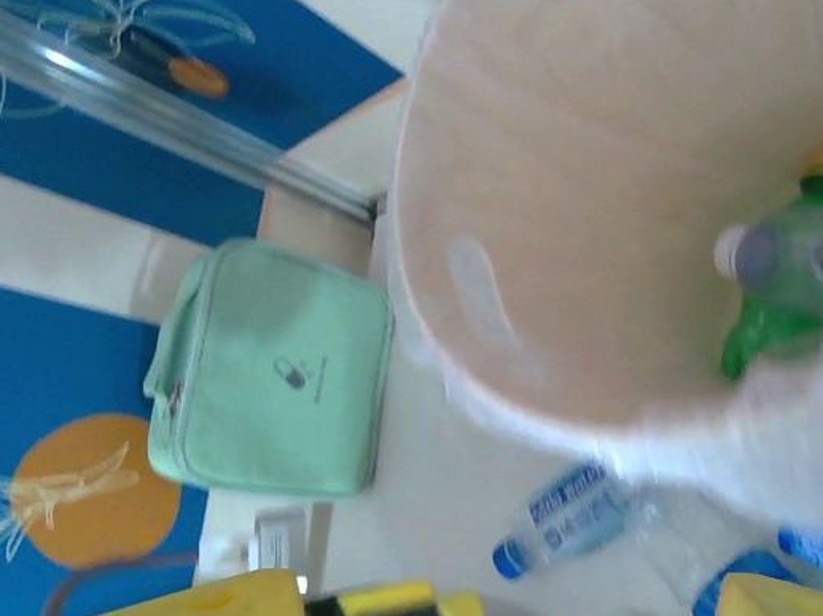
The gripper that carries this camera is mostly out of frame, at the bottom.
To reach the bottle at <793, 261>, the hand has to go right.
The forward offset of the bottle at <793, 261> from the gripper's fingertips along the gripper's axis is 26cm.
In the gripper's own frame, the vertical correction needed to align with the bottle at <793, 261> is 2cm down.
